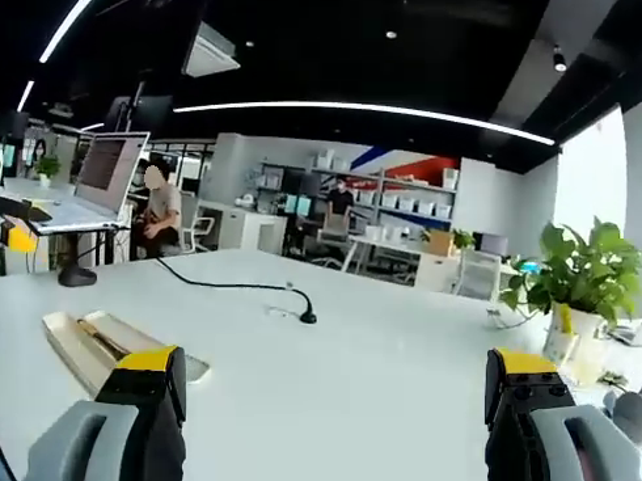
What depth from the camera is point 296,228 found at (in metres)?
4.10

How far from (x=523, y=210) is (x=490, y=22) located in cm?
322.1

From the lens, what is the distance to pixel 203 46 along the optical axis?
2153 millimetres

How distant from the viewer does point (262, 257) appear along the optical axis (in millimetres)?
1115

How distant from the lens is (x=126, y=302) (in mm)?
431

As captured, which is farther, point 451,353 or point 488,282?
point 488,282

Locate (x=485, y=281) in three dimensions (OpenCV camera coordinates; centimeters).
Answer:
(142.8, 37.3, 209.7)

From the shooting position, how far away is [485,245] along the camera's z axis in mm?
2691

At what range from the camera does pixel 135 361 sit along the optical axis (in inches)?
3.24

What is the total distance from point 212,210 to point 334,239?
196.8 cm

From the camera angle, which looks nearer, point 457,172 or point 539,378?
point 539,378

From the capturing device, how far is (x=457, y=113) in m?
3.34

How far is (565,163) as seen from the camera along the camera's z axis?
2468 mm

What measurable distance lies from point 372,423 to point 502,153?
5195 mm

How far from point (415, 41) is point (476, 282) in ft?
7.95

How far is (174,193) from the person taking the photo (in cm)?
221.2

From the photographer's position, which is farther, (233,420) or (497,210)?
(497,210)

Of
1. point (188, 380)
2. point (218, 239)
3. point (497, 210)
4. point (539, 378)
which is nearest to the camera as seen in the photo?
point (539, 378)

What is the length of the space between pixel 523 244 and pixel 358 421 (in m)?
4.47

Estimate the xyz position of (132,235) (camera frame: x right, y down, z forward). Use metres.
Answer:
(-1.607, -0.025, 1.967)

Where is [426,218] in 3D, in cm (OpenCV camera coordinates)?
(176.1, -36.5, 438.8)

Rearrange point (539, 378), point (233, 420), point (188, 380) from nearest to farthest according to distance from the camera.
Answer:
point (539, 378)
point (233, 420)
point (188, 380)

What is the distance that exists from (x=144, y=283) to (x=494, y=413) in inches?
26.56
